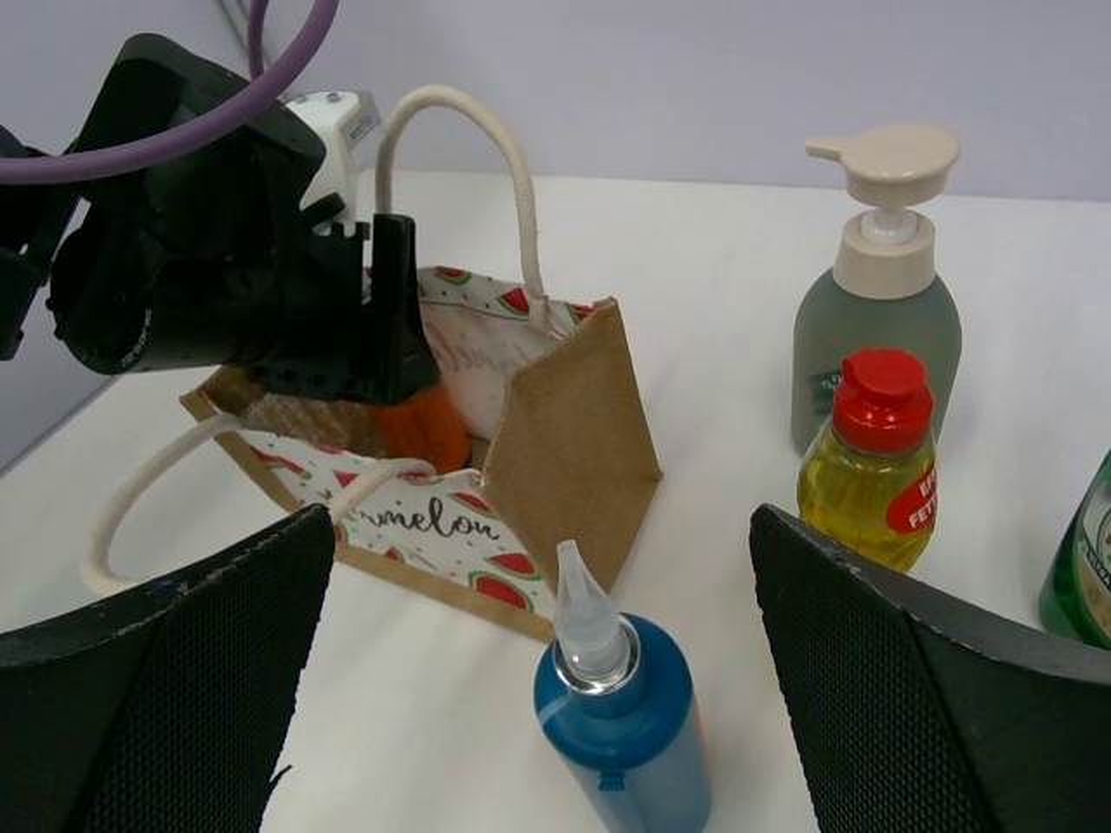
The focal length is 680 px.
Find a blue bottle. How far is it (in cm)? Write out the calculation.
Location: (620, 719)
Endpoints: (533, 703), (690, 677)
Size in pixels = √((690 - 533)² + (703 - 677)²) = 159 px
True size ≈ 5.5 cm
Distance from the camera = focal length · true size / size in pixels = 680 · 5.5 / 159 = 23.5 cm
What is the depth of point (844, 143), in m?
0.31
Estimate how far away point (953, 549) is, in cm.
38.3
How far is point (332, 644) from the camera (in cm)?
43.0
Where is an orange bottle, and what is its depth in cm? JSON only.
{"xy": [426, 436], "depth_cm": 46.0}
